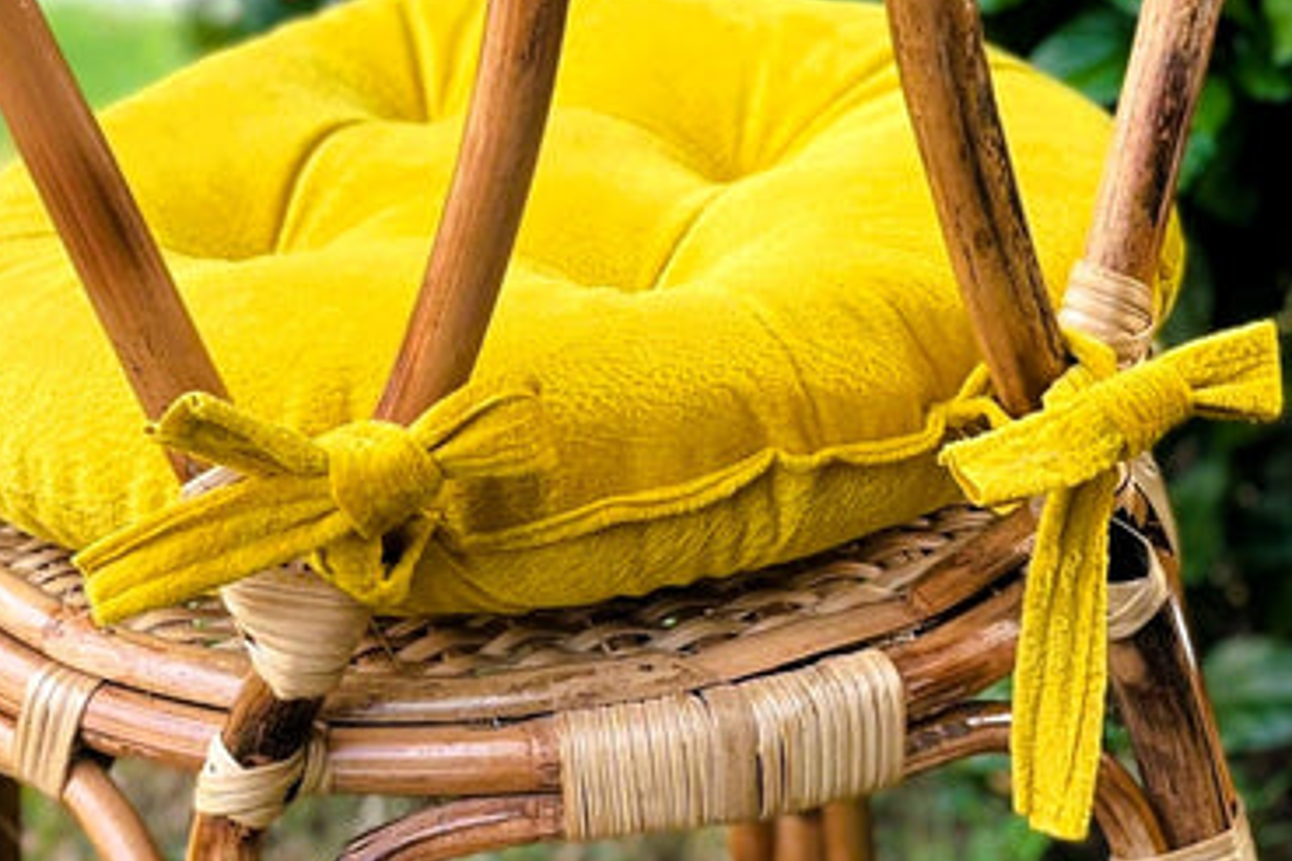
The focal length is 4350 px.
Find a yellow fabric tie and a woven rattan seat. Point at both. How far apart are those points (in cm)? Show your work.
Yellow fabric tie: at (1080, 533), depth: about 97.7 cm
Woven rattan seat: at (414, 645), depth: about 102.6 cm
Difference in the image plane: about 15.3 cm
Depth difference = 102.6 - 97.7 = 4.9 cm
Total distance = sqrt(difference in the image plane^2 + depth difference^2) = sqrt(15.3^2 + 4.9^2) = 16.1 cm
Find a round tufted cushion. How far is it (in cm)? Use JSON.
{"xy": [621, 292], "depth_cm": 108.1}
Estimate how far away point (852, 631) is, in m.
1.013
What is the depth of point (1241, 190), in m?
1.446
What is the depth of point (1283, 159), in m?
1.480
